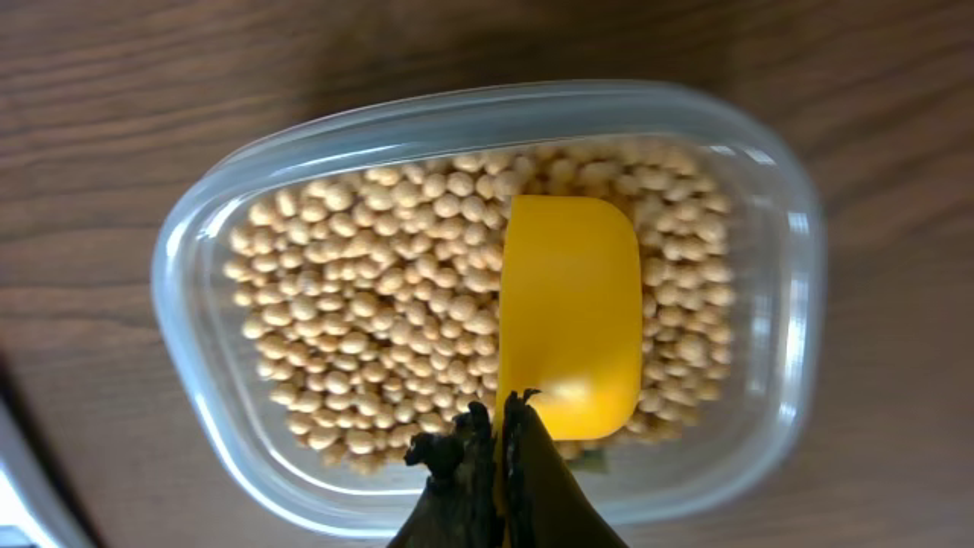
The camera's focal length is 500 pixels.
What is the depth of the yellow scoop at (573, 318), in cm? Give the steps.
True size ≈ 3.4 cm
Edges: (501, 315), (641, 321)
Size in the image = √((641 − 501)² + (321 − 315)²) = 140 px
Depth = focal length × true size ÷ size in the image = 500 × 3.4 ÷ 140 = 12.1 cm
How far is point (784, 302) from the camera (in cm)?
12.0
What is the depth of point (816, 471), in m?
0.222
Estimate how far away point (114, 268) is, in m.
0.201
